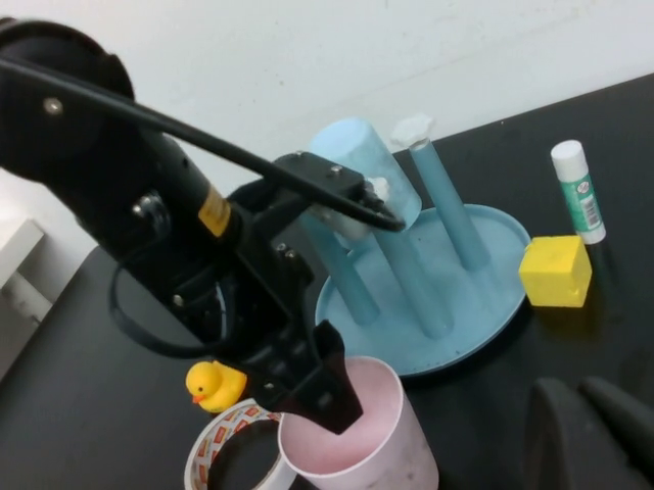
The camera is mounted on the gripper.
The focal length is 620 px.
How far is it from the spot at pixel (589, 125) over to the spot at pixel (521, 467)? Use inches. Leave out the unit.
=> 12
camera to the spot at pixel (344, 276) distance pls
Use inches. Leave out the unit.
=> 17
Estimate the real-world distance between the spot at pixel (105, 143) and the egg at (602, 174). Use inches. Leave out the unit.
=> not in frame
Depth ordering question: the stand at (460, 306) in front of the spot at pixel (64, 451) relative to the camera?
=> yes
